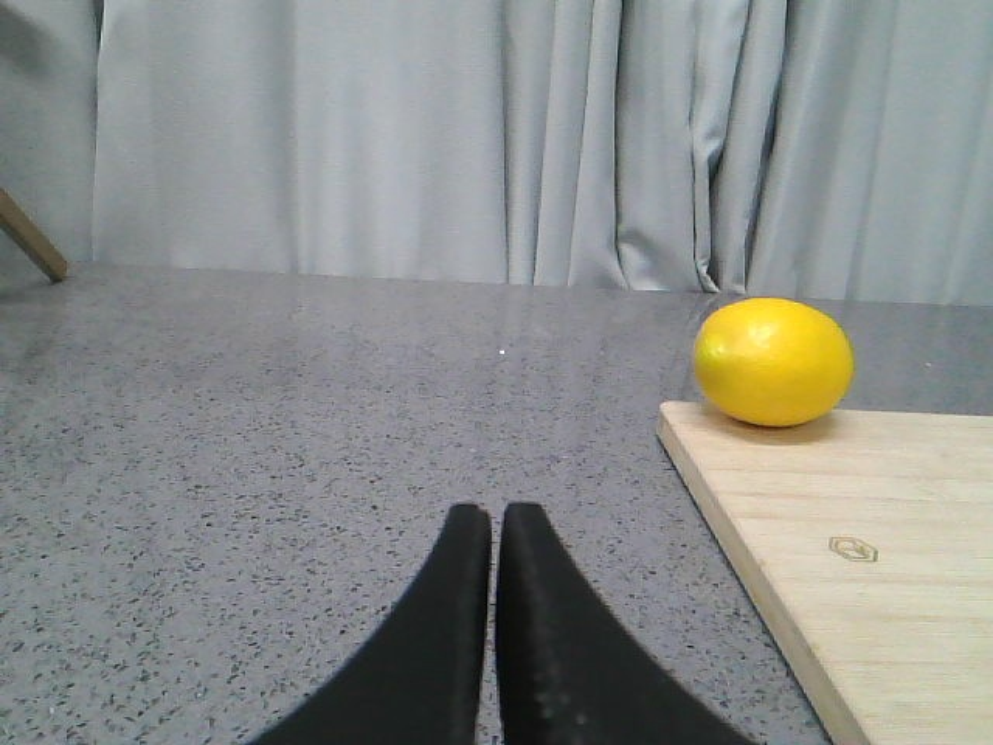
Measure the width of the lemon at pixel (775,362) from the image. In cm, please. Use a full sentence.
The estimated width of the lemon at pixel (775,362) is 7.5 cm.
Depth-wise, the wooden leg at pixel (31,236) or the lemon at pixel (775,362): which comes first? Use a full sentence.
Comparing how far the wooden leg at pixel (31,236) and the lemon at pixel (775,362) are from the camera, the nearer is the lemon.
